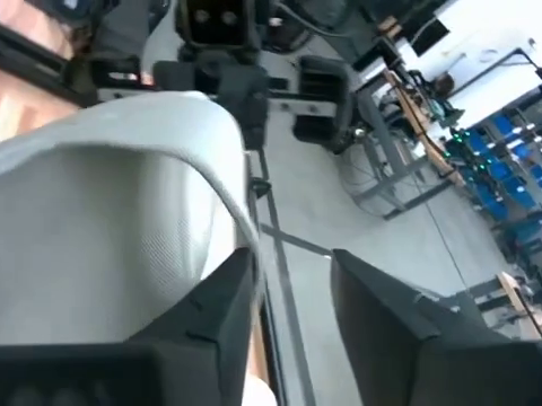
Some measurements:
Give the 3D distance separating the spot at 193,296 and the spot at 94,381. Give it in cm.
4.0 cm

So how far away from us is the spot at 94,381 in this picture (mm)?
35 mm

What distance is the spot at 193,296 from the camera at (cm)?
7.5 cm

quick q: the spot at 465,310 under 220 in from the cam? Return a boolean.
true

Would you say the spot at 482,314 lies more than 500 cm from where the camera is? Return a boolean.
false

